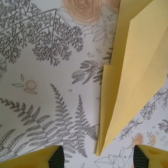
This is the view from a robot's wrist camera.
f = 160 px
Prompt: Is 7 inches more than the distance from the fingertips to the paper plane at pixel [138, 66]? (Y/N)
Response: Y

